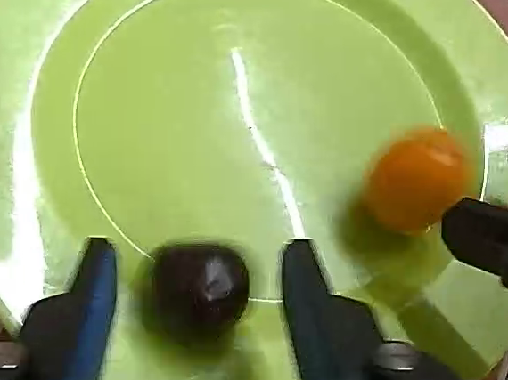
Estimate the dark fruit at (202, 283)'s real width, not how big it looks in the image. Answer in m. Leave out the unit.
0.02
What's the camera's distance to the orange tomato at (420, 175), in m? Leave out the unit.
0.15
